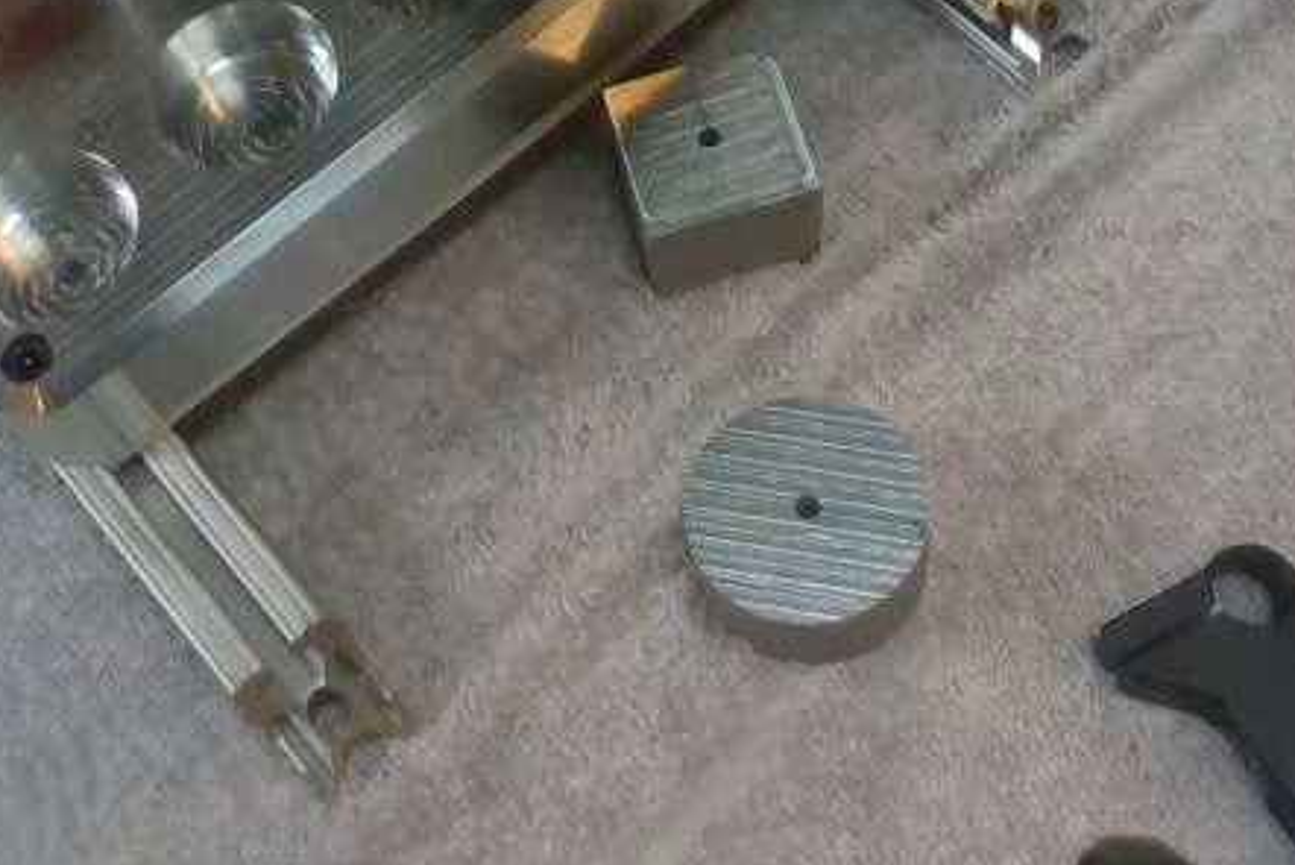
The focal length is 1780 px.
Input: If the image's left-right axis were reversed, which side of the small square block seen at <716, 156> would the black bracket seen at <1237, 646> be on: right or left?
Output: Left.
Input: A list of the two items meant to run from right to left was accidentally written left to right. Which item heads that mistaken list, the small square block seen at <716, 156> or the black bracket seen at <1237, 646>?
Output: The small square block.
